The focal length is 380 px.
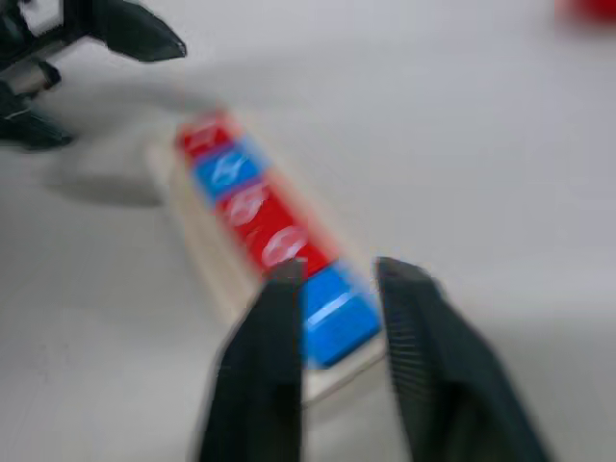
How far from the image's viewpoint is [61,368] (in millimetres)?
142

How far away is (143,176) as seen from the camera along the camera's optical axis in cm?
19.9

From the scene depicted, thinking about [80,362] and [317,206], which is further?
[317,206]

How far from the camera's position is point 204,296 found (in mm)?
154

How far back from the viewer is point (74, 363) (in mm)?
143

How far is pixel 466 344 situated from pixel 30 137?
0.526 feet

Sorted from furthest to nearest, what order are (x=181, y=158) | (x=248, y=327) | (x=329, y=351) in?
(x=181, y=158), (x=329, y=351), (x=248, y=327)

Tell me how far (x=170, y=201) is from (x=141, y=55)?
77mm

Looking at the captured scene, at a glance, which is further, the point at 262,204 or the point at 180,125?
the point at 180,125

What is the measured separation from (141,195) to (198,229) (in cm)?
4.2

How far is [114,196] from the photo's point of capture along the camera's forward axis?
193 millimetres

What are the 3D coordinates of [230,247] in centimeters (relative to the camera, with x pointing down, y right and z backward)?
(0.7, -3.1, -16.4)

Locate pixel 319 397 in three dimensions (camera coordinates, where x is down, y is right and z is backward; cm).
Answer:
(5.2, 0.5, -12.0)

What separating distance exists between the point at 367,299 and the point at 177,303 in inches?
3.00

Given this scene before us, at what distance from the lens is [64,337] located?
0.15m

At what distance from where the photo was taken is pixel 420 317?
0.07 m

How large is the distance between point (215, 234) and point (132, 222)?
0.04 meters

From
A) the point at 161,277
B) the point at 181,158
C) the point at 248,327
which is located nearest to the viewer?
the point at 248,327

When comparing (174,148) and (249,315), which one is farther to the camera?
(174,148)

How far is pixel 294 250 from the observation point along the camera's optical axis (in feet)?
0.50

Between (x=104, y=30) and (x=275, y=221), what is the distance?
0.13 m

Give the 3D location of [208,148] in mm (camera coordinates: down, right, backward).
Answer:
(-42, -48, -193)

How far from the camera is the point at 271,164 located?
0.19 metres
